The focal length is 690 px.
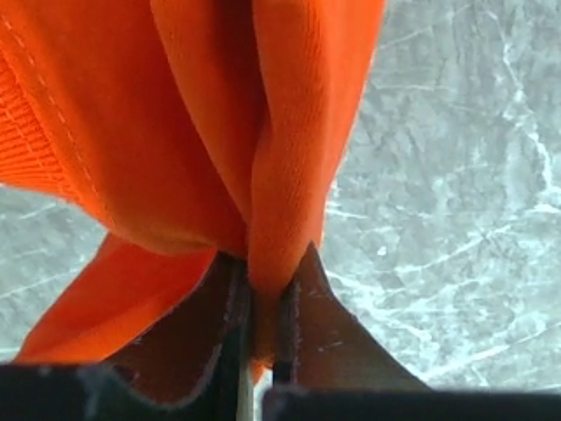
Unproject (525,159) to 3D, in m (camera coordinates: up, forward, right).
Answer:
(0.033, 0.435, 0.158)

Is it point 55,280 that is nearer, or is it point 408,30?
point 408,30

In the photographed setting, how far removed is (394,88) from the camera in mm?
379

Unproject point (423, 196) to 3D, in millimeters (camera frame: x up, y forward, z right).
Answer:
(9, 433, 91)

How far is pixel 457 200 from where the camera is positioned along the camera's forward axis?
442 millimetres

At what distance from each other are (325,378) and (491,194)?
394 millimetres

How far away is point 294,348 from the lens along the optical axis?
88mm

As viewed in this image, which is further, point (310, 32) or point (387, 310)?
point (387, 310)

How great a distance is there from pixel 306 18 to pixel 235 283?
45 millimetres

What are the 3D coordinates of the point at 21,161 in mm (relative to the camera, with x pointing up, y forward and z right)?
(9, 130, -49)

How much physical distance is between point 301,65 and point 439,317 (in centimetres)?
42.6

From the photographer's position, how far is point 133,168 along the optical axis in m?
0.129

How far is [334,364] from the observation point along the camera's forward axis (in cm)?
8.2

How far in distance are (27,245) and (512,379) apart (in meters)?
0.411

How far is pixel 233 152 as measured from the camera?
124mm

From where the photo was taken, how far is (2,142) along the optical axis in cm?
12.9

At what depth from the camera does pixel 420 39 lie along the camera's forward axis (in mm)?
364

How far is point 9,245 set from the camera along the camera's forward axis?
0.384m

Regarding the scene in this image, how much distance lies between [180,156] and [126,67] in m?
0.019

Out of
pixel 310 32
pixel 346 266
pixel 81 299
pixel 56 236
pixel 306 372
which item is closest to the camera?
pixel 306 372

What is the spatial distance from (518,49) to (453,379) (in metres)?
0.292

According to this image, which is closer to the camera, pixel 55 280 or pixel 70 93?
pixel 70 93

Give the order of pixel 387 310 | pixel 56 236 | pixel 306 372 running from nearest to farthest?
pixel 306 372 < pixel 56 236 < pixel 387 310
